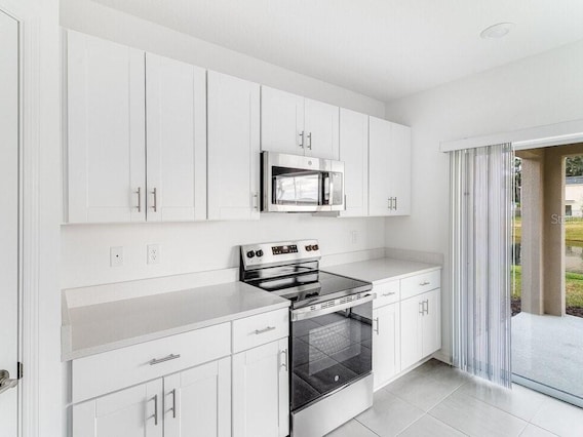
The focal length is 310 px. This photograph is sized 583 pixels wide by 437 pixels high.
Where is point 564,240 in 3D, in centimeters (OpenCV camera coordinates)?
(212, 17, 247)

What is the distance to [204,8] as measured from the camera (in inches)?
71.2

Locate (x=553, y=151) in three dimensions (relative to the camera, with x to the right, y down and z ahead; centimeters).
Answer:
(205, -53, 249)

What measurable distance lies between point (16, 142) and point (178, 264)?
1.16 metres

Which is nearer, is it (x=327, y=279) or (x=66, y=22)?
(x=66, y=22)

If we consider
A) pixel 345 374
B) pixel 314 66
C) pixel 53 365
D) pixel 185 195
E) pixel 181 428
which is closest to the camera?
pixel 53 365

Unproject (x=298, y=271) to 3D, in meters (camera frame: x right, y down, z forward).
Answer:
(0.05, 0.45, 2.59)

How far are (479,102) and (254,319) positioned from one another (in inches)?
104

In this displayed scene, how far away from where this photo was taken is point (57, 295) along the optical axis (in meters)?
1.20

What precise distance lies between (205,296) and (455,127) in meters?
2.63

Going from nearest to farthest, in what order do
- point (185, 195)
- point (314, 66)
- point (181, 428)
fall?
point (181, 428), point (185, 195), point (314, 66)

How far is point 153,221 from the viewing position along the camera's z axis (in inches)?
65.4

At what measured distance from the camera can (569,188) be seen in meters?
2.43

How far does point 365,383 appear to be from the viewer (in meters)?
2.28

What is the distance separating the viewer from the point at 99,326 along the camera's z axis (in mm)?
1420

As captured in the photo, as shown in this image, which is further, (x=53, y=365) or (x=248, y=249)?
(x=248, y=249)

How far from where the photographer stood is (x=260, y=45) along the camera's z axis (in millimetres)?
2232

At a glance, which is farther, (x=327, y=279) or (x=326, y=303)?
(x=327, y=279)

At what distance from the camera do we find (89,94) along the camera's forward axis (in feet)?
4.79

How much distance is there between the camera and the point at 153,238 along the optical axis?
6.41ft

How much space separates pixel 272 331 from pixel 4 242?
1.30 m

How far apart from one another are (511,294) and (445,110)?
68.2 inches

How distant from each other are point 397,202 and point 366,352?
4.88 feet
